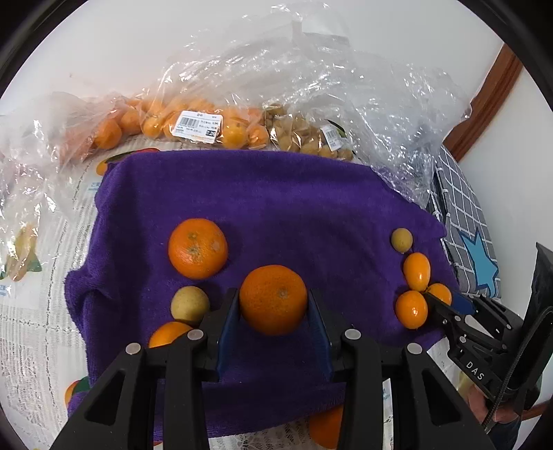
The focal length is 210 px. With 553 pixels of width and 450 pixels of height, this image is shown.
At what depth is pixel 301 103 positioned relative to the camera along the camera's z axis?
23.6 cm

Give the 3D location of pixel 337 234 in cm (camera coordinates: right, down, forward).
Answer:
(6.3, -0.6, 20.2)

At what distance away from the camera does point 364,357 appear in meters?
0.06

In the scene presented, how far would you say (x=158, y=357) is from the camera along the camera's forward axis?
0.07 m

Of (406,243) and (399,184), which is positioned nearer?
(406,243)

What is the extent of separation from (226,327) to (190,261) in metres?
0.06

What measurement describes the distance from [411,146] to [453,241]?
164 mm

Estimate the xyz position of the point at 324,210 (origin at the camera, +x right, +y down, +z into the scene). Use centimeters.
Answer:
(5.3, -3.1, 21.5)

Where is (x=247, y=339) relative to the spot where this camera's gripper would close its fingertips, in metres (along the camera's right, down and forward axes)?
(-0.017, 0.031, 0.001)

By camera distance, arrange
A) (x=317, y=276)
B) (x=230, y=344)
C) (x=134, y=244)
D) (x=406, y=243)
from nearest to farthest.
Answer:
(x=230, y=344) < (x=134, y=244) < (x=317, y=276) < (x=406, y=243)

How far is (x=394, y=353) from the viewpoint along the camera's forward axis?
6.8 centimetres

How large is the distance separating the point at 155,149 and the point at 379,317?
29.9cm

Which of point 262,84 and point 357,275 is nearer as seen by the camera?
point 357,275

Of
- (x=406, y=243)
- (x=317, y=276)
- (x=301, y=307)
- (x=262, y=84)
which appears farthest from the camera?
(x=262, y=84)

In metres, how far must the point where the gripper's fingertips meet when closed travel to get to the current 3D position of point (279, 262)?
0.04

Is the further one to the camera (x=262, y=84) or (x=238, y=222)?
(x=262, y=84)

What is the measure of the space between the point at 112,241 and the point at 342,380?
0.505 feet

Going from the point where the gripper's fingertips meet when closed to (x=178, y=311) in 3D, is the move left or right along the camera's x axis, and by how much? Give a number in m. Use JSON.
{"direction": "left", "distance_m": 0.056}

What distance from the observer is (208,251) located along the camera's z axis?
13.0 cm

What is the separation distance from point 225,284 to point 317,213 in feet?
0.38

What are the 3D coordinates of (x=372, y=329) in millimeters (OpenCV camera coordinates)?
(85, 76, 157)

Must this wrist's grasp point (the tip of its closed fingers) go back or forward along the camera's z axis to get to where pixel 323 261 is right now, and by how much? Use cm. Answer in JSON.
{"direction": "forward", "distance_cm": 5.0}

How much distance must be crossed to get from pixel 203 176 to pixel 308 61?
221mm

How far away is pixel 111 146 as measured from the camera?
0.630 feet

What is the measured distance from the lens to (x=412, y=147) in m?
0.22

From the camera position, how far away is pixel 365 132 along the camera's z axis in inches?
9.11

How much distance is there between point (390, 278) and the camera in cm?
18.9
